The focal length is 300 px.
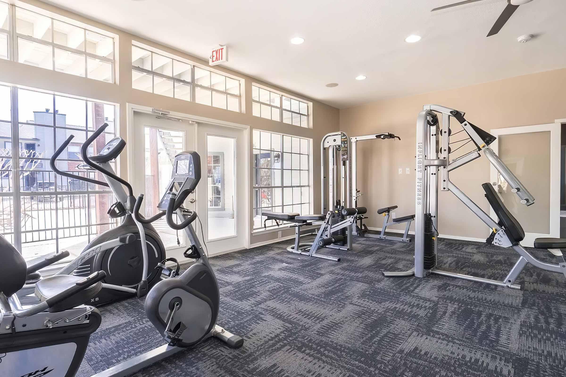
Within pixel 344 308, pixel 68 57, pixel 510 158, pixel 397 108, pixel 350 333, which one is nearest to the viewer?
pixel 350 333

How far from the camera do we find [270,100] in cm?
550

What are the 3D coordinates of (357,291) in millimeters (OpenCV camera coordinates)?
(757, 1048, 3006)

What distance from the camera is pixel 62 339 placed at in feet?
4.38

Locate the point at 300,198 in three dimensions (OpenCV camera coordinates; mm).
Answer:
(365, 201, 6219)

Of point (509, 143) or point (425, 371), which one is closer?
point (425, 371)

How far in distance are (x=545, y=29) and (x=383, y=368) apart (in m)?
4.07

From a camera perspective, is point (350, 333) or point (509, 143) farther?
point (509, 143)

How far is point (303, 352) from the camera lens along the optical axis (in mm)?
1954

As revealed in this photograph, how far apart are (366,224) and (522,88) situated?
3692 mm

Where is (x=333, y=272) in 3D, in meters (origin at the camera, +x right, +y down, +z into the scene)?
(0.62, 1.04, 3.64)

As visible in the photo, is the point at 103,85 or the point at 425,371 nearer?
the point at 425,371

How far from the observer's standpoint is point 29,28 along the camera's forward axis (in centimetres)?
288

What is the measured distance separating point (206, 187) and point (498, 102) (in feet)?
16.9

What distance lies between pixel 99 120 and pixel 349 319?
10.9 ft

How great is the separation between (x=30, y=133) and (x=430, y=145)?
4.21 meters

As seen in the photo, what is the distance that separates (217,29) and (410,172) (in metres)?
4.55

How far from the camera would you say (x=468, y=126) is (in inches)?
124

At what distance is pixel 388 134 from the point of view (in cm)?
573

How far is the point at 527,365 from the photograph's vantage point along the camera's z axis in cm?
178

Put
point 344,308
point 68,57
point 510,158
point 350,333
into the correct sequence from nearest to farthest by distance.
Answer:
1. point 350,333
2. point 344,308
3. point 68,57
4. point 510,158

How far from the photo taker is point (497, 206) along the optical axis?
116 inches

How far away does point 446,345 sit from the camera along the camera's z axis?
6.60ft
